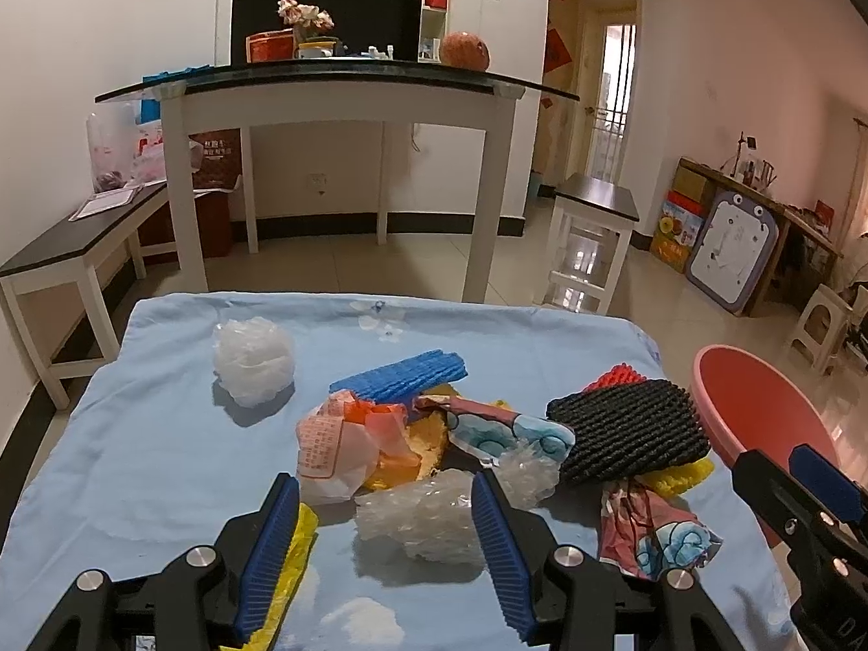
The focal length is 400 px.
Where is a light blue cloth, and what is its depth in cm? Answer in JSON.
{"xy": [138, 469], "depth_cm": 22.5}
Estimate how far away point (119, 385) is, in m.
0.275
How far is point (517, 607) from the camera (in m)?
0.070
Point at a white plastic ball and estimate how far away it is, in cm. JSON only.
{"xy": [254, 362], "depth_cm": 26.2}
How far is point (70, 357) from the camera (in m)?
0.960
